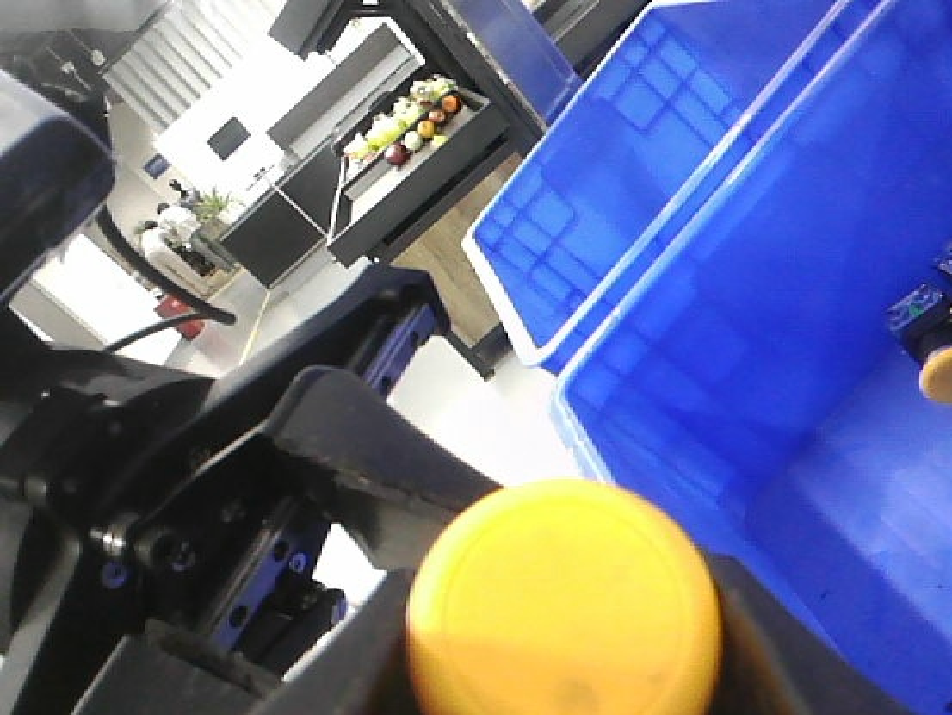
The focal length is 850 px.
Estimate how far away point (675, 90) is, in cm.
90.1
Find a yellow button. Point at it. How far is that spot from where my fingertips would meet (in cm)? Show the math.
Where the fingertips would meet: at (567, 626), depth ≈ 11.7 cm
Yellow button: at (565, 640), depth ≈ 9.4 cm
Ahead = object depth - fingertip depth = 9.4 - 11.7 = -2.3 cm
Right of the fingertips ≈ -0.1 cm
Down from the fingertips ≈ -0.5 cm
Straight-line distance = sqrt(ahead^2 + right^2 + down^2) = sqrt((-2.3)^2 + (-0.1)^2 + (-0.5)^2) = 2.4 cm
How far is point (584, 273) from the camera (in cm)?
95.1
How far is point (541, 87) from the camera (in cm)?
93.0
